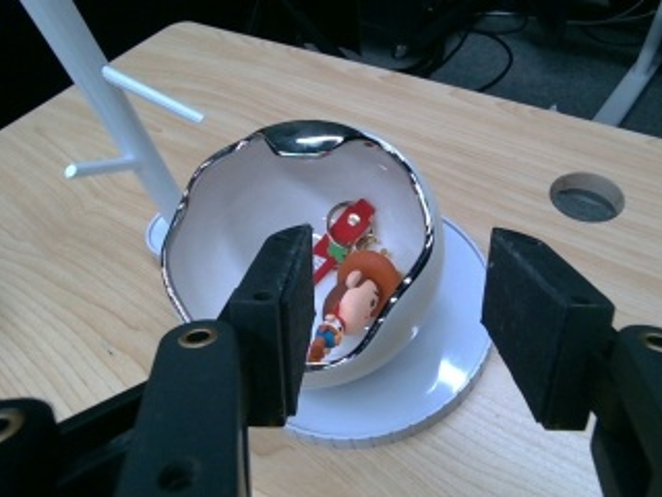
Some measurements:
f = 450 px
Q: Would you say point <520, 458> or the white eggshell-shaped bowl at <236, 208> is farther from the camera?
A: white eggshell-shaped bowl at <236, 208>
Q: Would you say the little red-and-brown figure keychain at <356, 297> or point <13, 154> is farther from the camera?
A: point <13, 154>
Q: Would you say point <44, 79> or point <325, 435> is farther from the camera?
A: point <44, 79>
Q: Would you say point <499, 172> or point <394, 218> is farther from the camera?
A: point <499, 172>
